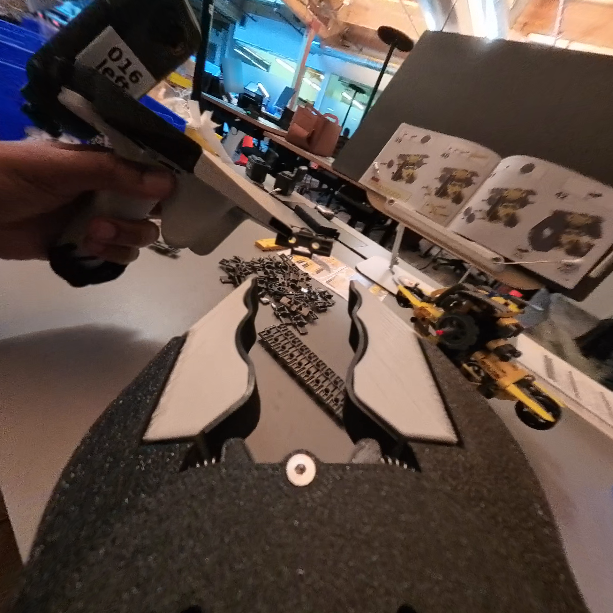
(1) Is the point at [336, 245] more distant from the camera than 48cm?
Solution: Yep
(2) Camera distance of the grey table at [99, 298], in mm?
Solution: 234mm or so.
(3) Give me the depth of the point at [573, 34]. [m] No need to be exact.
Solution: It's about 3.34m away.
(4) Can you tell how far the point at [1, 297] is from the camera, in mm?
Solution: About 200mm from the camera.
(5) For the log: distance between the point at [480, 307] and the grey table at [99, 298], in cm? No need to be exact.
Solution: Approximately 36cm.
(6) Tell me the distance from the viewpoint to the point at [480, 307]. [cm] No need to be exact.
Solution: Maybe 25cm.
